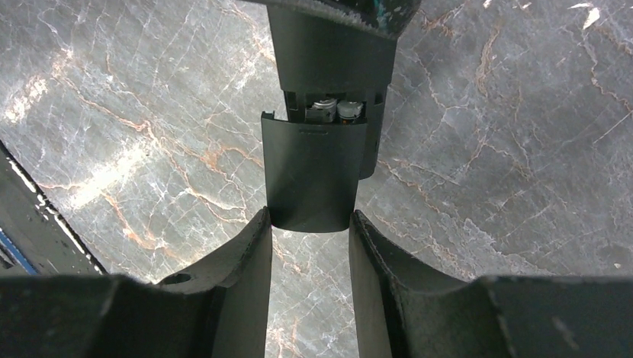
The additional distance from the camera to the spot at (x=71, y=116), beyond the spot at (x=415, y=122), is 4.6 cm.
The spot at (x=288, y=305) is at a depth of 22.3 cm.
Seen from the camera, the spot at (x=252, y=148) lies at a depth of 19.2 cm.
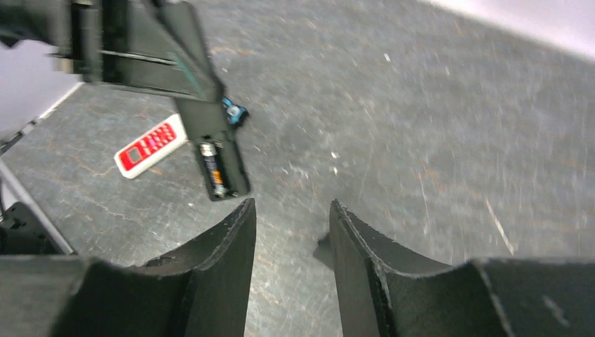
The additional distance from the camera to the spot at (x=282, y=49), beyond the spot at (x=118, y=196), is 7.5 cm.
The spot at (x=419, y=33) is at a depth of 52.4 cm.
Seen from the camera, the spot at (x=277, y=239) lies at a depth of 41.5 cm.
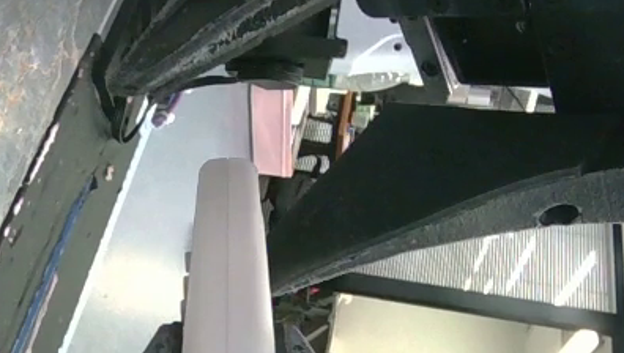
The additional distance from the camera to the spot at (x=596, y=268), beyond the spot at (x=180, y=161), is 395.8 cm.
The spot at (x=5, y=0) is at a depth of 33.2 cm.
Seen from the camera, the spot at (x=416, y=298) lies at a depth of 474.5 cm.
